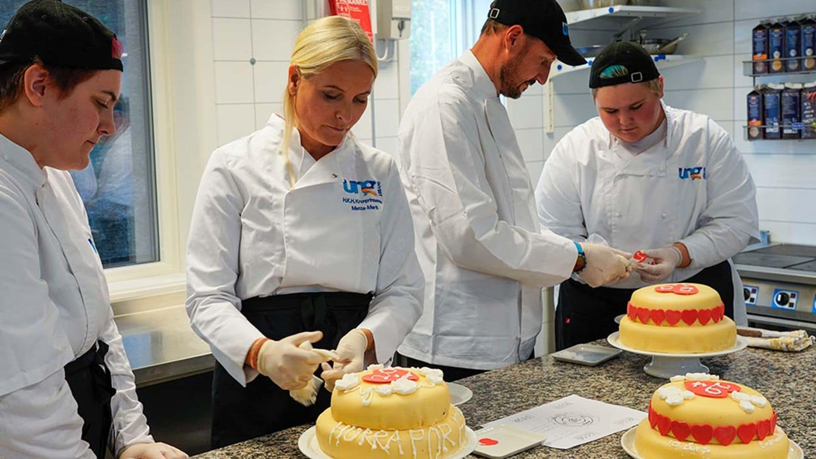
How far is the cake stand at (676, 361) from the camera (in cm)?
173.4
